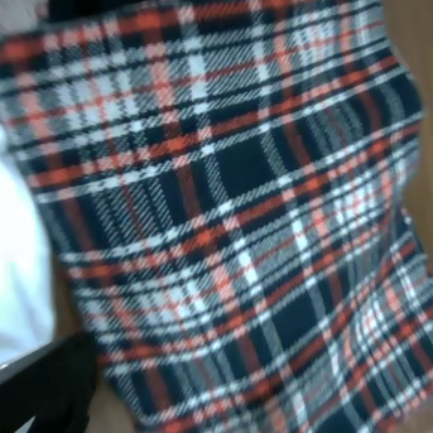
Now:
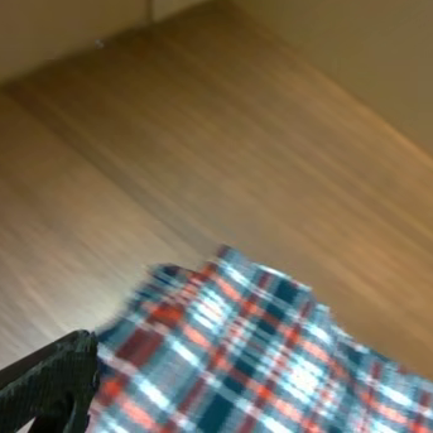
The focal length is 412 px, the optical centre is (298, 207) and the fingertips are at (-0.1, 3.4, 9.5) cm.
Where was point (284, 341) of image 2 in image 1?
[369, 151]
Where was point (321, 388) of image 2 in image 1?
[364, 229]
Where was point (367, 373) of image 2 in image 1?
[400, 251]
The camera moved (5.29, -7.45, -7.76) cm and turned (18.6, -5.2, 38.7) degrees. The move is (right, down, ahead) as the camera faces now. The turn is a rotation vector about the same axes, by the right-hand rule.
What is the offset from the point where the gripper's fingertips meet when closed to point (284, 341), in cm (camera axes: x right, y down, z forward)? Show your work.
In image 1: (369, 151)
Lens distortion: small
Corrected for the turn = (369, 151) rotated by (-18.6, 5.2, -38.7) degrees = (397, 231)
Shift in x = 397 − 284 = 113 px
Pixels from centre = 397 − 298 = 99 px
Depth = (focal length × move right − pixels from centre × move ahead) ÷ shift = (412 × 5.29 − 99 × (-7.76)) ÷ 113 = (2179.48 − (-768.24)) ÷ 113 = 2947.72 ÷ 113 = 26.1 cm
Right of the camera = (x − centre x) × depth ÷ focal length = (284 − 298) × 26.1 ÷ 412 = -0.9 cm
Down from the camera = (y − centre y) × depth ÷ focal length = (341 − 207) × 26.1 ÷ 412 = 8.5 cm
From the fingertips = (right, down, depth) − fingertips = (-0.9, 8.5, 26.1) − (-0.1, 3.4, 9.5) = (-0.8, 5.1, 16.6) cm
Is that point where the fingertips would close? no
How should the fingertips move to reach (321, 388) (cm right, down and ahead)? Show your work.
In image 1: (364, 229)
Lens distortion: small
Corrected for the turn = (364, 229) rotated by (-18.6, 5.2, -38.7) degrees = (450, 297)
Shift in x = 450 − 321 = 129 px
Pixels from centre = 450 − 298 = 152 px
Depth = (focal length × move right − pixels from centre × move ahead) ÷ shift = (412 × 5.29 − 152 × (-7.76)) ÷ 129 = (2179.48 − (-1179.52)) ÷ 129 = 3359 ÷ 129 = 26.0 cm
Right of the camera = (x − centre x) × depth ÷ focal length = (321 − 298) × 26.0 ÷ 412 = 1.5 cm
Down from the camera = (y − centre y) × depth ÷ focal length = (388 − 207) × 26.0 ÷ 412 = 11.4 cm
From the fingertips = (right, down, depth) − fingertips = (1.5, 11.4, 26.0) − (-0.1, 3.4, 9.5) = (1.6, 8.0, 16.5) cm
Is that point where the fingertips would close? no
